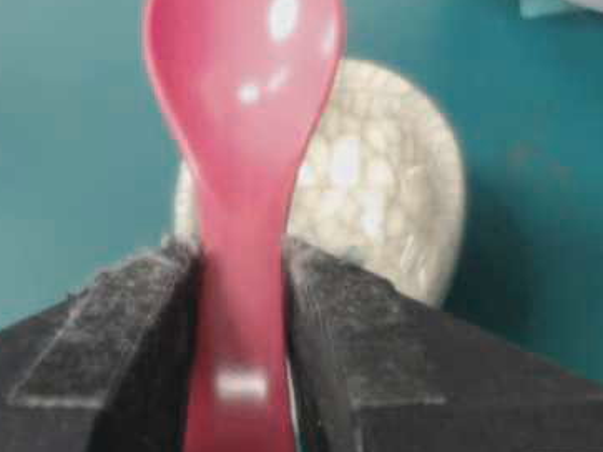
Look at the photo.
Which is closer to where the photo was taken from, pixel (226, 263) or the small speckled dish seen at (384, 195)?
Pixel (226, 263).
Which is closer to where the photo was taken from, pixel (588, 240) or pixel (427, 19)?
Pixel (588, 240).
Which is closer to where the photo was taken from, pixel (14, 289) or pixel (592, 404)?
Pixel (592, 404).
Quick one: depth of pixel (422, 213)?
23.8 centimetres.
What distance separates pixel (427, 19) from the small speckled dish seen at (384, 195)?
8.0 centimetres.
Can you tell how far pixel (361, 128) is from the camera?
25.0 centimetres.
